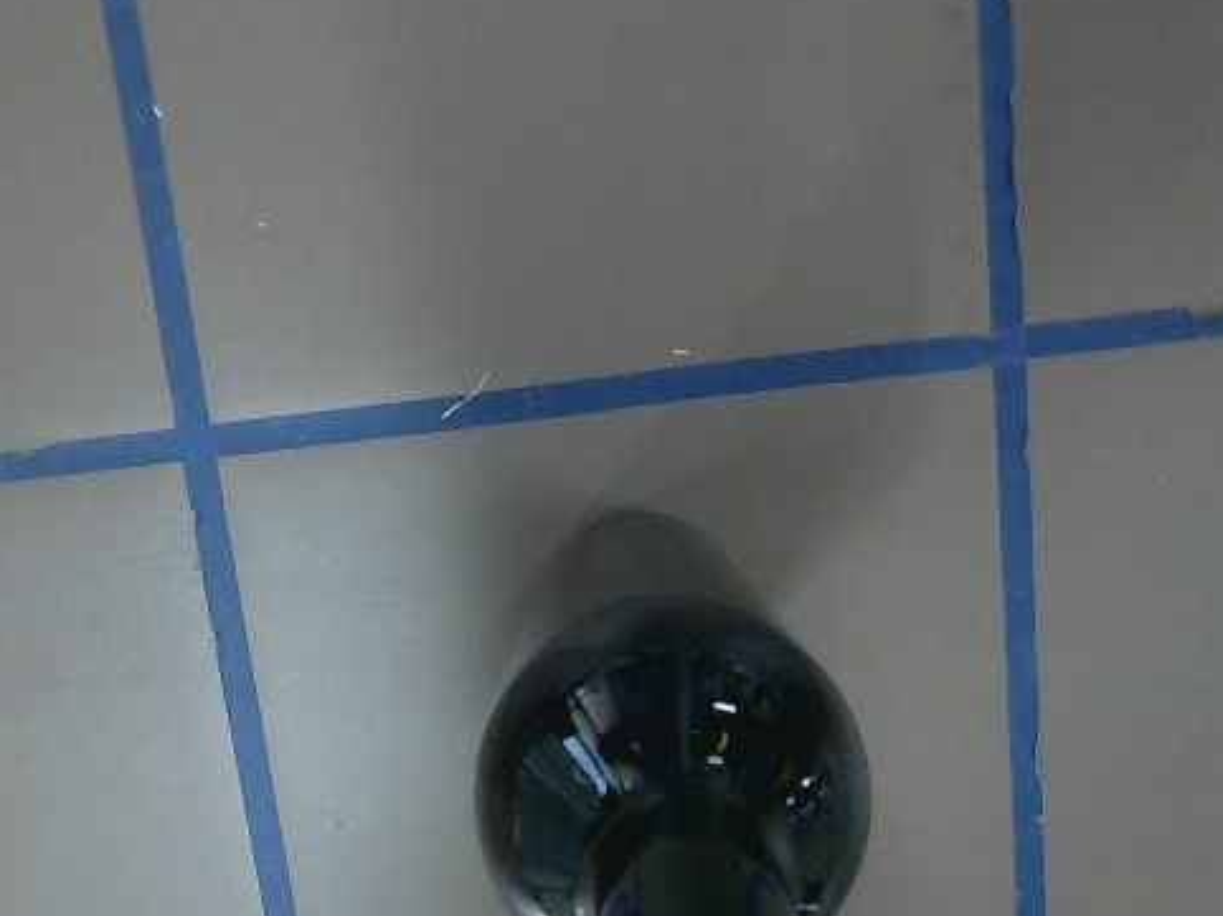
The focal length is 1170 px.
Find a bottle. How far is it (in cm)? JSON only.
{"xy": [673, 792], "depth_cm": 18.5}
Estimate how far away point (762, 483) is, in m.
0.351
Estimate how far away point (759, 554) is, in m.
0.355
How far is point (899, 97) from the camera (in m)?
0.330
